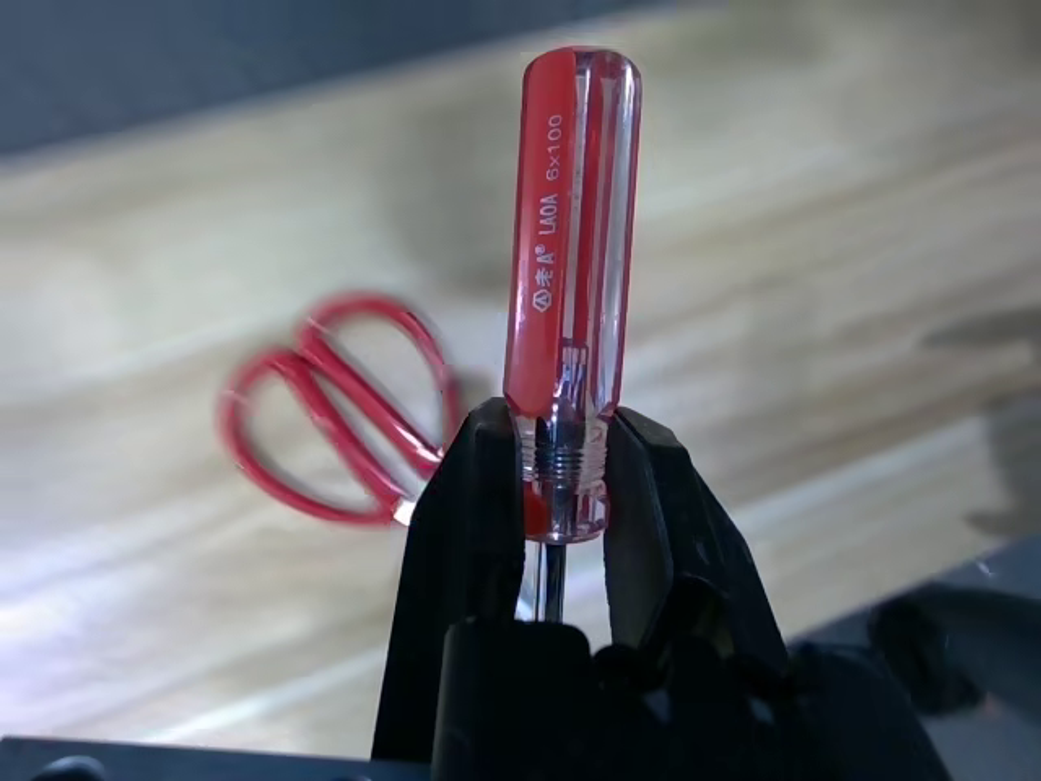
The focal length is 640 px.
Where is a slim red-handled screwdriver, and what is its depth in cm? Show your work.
Position in the image: (579, 114)
Edge pixels: (509, 330), (623, 337)
Apparent size = √((623 − 509)² + (337 − 330)²) = 114 px
Actual size ≈ 2.2 cm
Distance from the camera = focal length × actual size / apparent size = 640 × 2.2 / 114 = 12.4 cm
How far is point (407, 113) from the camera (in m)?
0.293
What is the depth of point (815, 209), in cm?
28.2
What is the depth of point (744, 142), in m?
0.291
